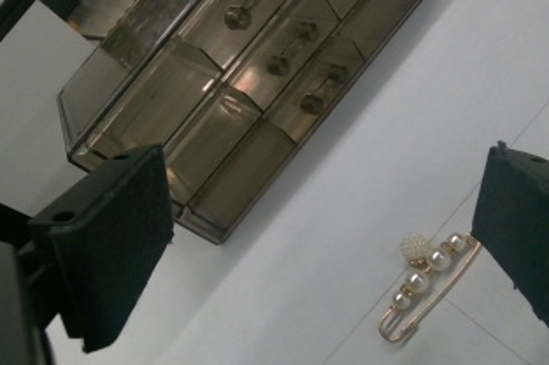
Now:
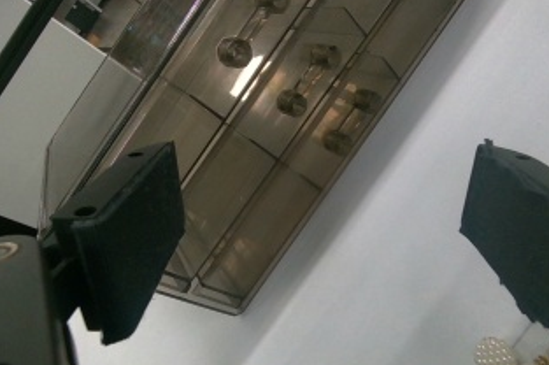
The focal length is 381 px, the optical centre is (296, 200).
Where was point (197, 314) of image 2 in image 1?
[182, 249]
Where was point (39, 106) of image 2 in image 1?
[14, 85]
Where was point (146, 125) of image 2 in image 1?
[164, 66]
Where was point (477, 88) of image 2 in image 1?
[422, 69]
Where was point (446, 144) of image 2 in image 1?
[396, 109]
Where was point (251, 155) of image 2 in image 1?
[243, 105]
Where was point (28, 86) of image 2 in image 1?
[5, 64]
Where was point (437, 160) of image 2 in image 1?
[388, 121]
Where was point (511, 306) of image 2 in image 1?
[430, 215]
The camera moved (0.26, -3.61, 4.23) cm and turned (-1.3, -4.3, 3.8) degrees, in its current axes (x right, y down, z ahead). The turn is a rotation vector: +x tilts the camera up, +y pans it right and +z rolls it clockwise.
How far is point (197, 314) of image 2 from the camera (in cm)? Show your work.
In image 1: (182, 249)
Lens distortion: small
Corrected for the turn = (182, 249) rotated by (1.3, 4.3, -3.8) degrees = (216, 246)
Shift in y = 246 - 314 = -68 px
Pixels from centre = 246 - 200 = 46 px
Depth = (focal length × move down - pixels from centre × move ahead) / shift = (381 × (-3.61) - 46 × 4.23) / (-68) = (-1375.41 - 194.58) / (-68) = -1569.99 / (-68) = 23.1 cm
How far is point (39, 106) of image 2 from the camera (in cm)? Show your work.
In image 1: (14, 85)
Lens distortion: small
Corrected for the turn = (14, 85) rotated by (1.3, 4.3, -3.8) degrees = (48, 99)
Shift in x = 48 - 39 = 9 px, too small to triangulate
Estimated depth ≈ 133.8 cm
